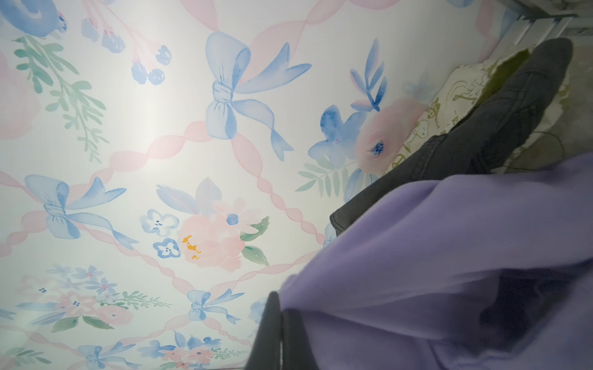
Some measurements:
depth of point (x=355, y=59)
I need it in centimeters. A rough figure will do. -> 33 cm.
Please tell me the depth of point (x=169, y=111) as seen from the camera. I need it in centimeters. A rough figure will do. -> 33 cm.
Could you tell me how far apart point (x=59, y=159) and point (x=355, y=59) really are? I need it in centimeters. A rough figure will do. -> 50 cm.
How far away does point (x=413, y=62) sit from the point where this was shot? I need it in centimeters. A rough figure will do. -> 34 cm.
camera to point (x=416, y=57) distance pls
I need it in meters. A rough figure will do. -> 0.33 m.
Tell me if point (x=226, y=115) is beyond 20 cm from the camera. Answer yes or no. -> Yes.
